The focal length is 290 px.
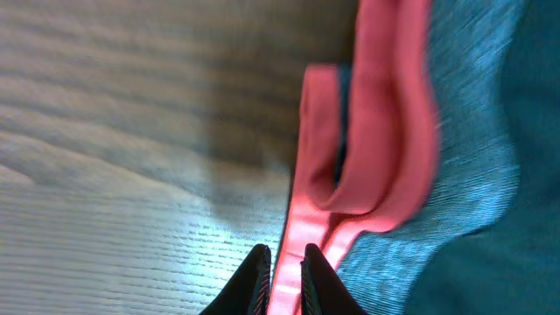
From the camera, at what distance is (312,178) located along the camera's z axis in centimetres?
11.9

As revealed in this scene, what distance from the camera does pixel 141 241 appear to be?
0.13 metres

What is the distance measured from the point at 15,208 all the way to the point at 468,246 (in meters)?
0.20

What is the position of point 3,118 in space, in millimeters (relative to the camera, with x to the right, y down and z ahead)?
(-117, -17, 118)

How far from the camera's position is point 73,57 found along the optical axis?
0.12 metres

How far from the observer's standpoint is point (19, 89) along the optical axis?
11.6cm

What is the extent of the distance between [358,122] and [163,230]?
0.10 metres

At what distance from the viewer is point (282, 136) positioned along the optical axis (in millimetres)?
122

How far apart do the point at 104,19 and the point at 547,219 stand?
204 mm

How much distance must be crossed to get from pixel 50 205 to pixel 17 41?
0.07m

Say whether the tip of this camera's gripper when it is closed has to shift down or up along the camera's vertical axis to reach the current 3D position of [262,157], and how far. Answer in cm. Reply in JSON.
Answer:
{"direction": "up", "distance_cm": 3.4}

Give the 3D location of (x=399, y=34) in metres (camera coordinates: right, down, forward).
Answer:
(0.046, -0.048, 0.110)

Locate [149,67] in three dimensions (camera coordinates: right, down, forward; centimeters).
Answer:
(-5.5, -3.7, 11.6)

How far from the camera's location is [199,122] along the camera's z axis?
12.0 cm

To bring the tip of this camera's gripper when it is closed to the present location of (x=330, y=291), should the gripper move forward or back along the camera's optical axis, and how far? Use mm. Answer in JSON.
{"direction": "back", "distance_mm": 32}

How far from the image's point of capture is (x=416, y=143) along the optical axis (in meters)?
0.11

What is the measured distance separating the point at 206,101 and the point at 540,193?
149 millimetres

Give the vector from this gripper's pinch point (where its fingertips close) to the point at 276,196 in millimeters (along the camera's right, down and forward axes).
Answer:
(-1, -17, 31)

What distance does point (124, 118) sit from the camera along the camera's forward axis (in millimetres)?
119

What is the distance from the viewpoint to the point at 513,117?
11.9cm

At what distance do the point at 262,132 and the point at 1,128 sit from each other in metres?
0.11

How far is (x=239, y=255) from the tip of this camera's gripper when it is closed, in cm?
4.1
